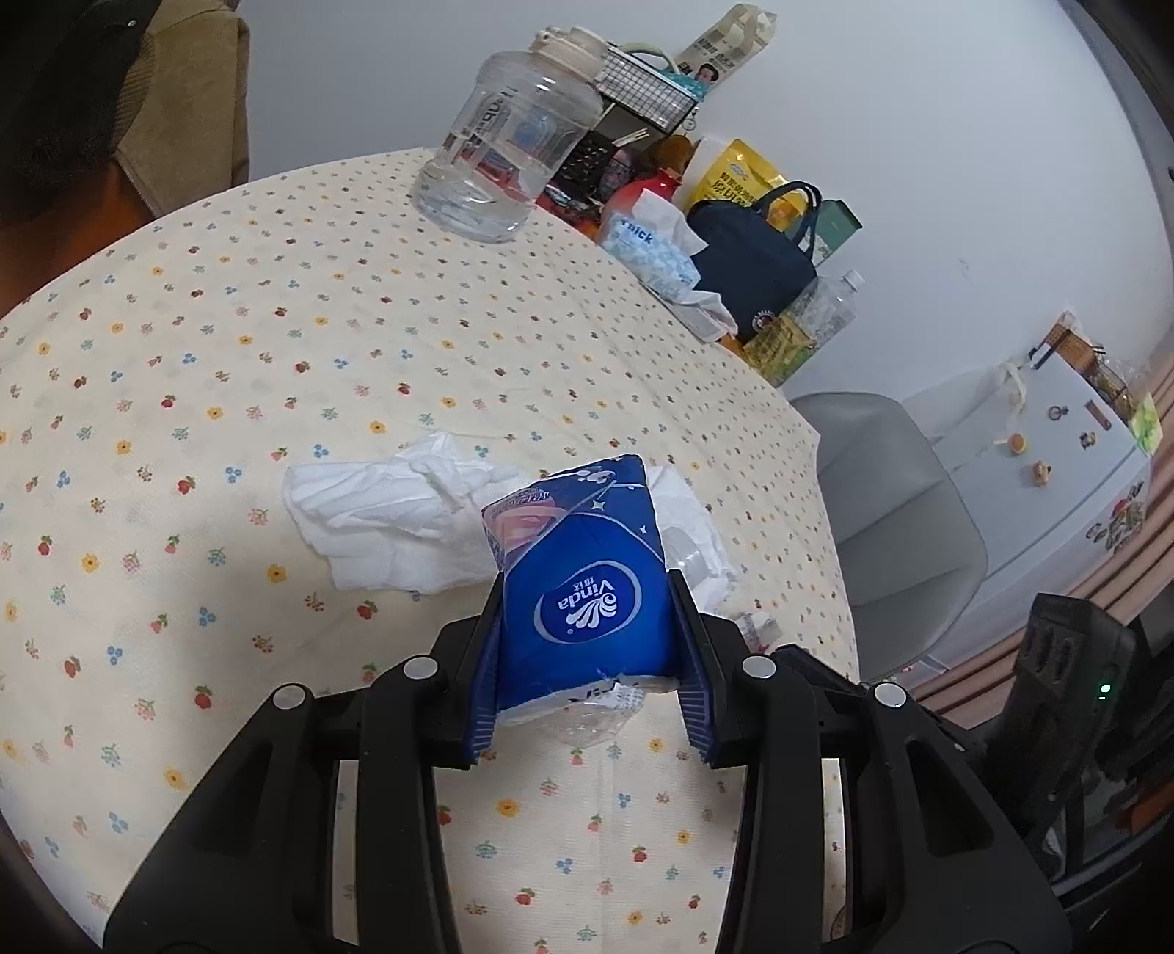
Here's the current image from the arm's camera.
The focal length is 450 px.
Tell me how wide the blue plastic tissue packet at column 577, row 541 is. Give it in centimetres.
It measures about 4.0 cm.
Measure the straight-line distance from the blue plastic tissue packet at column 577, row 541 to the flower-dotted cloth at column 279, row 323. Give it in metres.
Close to 0.204 m.
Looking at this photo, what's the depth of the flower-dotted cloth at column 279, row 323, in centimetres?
Roughly 19.0 cm from the viewpoint.
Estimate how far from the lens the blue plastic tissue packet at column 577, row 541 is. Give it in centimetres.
Around 10.9 cm.
